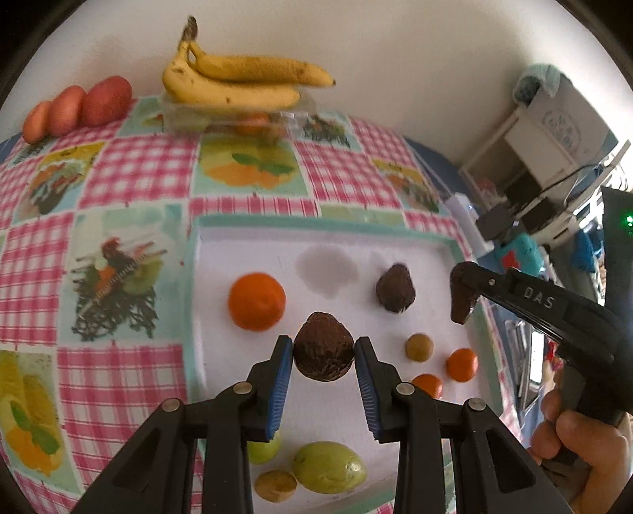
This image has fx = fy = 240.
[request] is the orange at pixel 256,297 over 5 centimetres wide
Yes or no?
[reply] No.
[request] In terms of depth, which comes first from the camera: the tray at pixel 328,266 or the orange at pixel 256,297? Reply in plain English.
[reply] It's the orange.
